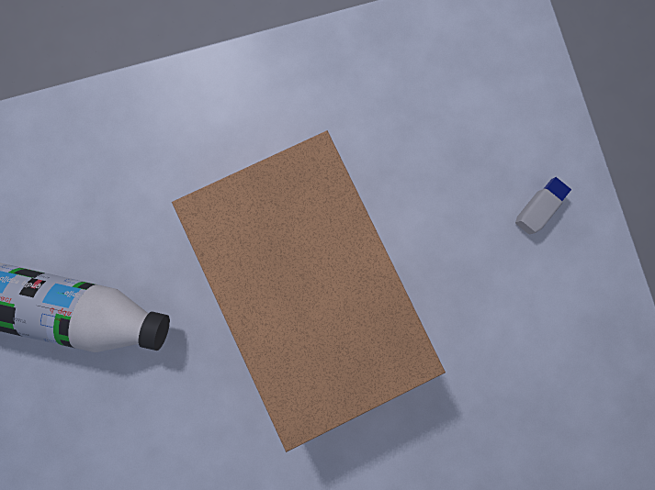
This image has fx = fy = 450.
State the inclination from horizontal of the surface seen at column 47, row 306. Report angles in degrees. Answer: 11°
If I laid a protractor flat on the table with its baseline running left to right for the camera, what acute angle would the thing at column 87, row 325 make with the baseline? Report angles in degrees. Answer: 13°
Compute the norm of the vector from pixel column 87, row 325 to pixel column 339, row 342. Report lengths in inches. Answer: 7.7 in
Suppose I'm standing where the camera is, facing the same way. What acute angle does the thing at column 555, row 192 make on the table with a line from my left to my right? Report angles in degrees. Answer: 50°
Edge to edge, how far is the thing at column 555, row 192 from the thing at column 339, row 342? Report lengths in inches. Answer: 5.1 in
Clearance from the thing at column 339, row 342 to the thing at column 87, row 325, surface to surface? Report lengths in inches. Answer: 2.1 in
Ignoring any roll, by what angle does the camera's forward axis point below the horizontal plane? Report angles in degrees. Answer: 86°
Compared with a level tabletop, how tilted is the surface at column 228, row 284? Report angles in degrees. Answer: 0°
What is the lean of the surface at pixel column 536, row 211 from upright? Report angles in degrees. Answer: 89°
